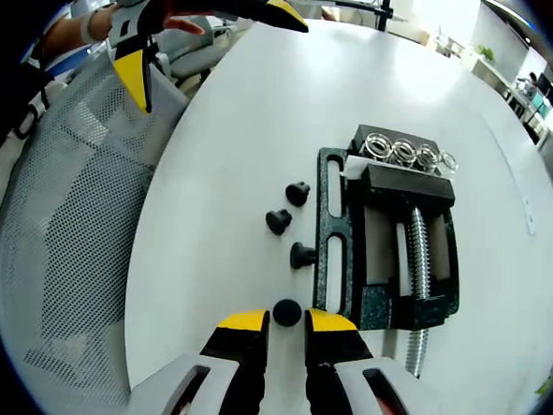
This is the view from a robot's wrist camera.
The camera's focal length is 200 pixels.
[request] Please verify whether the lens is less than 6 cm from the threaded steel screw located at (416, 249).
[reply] No
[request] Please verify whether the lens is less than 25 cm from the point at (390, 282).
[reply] Yes
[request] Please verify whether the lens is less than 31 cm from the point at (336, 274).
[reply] Yes
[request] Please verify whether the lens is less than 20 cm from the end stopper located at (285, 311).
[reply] Yes
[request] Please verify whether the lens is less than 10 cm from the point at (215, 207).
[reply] No
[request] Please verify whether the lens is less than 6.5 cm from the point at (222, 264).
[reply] No
